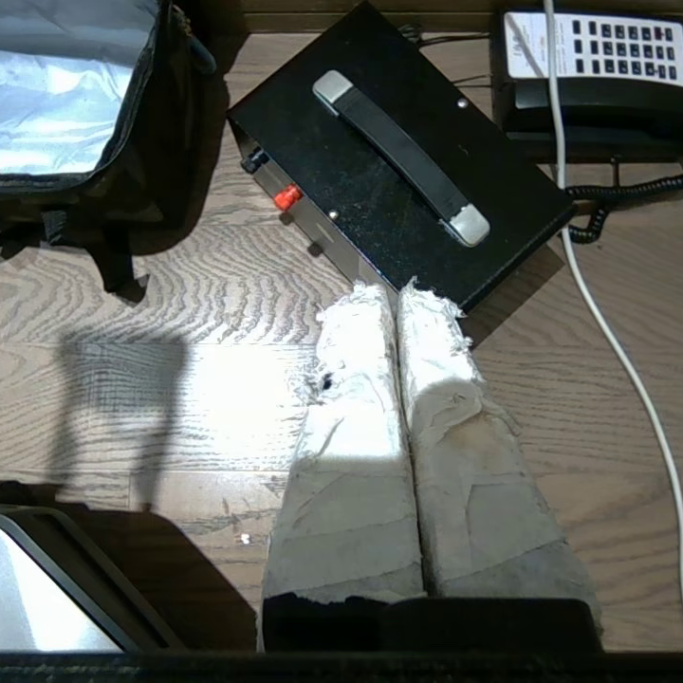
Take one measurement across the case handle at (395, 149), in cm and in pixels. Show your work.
Physical span ≈ 20.2 cm
Edges: (322, 76), (483, 238)
Apparent span = √((483 − 322)² + (238 − 76)²) = 228 px
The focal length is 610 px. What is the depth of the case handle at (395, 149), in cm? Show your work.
Distance from the camera = focal length × physical span ÷ apparent span = 610 × 20.2 ÷ 228 = 54.0 cm
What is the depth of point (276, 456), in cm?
63.4
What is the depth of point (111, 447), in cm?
63.9
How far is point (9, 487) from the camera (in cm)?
57.7
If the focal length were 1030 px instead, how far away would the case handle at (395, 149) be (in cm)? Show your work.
Distance from the camera = focal length × physical span ÷ apparent span = 1030 × 20.2 ÷ 228 = 91.3 cm
